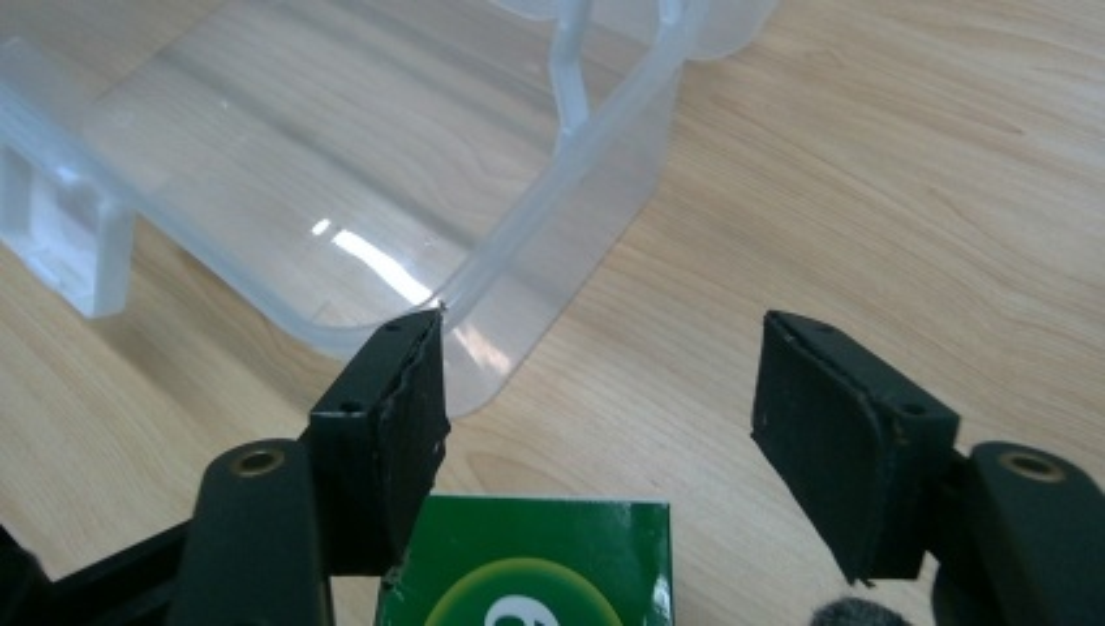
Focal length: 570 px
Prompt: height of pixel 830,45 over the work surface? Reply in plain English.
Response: Its height is 0.0 inches.

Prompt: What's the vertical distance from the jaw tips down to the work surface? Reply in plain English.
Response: The drop is 5.0 inches.

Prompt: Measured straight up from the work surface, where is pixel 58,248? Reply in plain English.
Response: It's 2.3 inches up.

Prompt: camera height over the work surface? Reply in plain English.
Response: It's 9.2 inches up.

